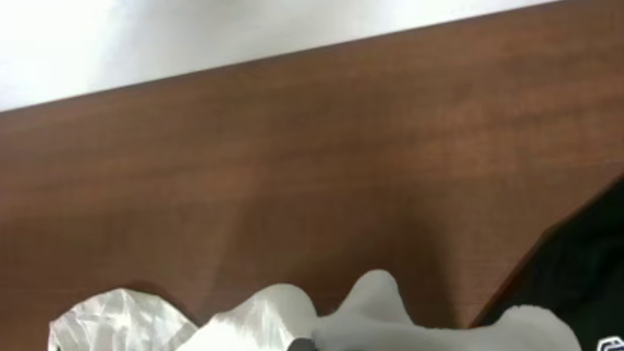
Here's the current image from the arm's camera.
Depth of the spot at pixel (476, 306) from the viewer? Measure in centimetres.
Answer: 37.5 cm
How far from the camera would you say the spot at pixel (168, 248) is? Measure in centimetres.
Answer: 49.8 cm
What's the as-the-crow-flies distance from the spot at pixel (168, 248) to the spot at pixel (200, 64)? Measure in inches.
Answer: 7.8 in
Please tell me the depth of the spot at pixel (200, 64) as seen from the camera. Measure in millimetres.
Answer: 535 mm
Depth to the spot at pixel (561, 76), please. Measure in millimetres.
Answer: 399 mm
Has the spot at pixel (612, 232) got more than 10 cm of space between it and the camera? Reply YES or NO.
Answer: YES
